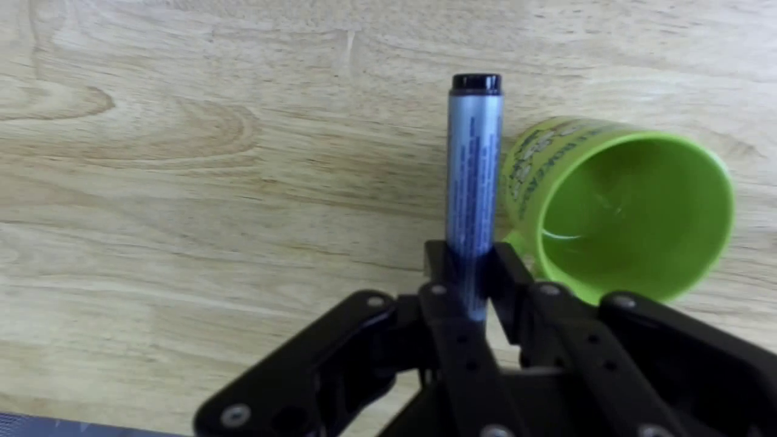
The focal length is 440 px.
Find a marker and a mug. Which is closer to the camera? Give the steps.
Marker: pixel (476, 90), depth ≈ 14.4 cm
Mug: pixel (616, 189), depth ≈ 27.2 cm
Depths: 14.4 < 27.2
Answer: marker
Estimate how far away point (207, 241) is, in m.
0.31
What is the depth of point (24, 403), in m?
0.37
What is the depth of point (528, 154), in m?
0.24
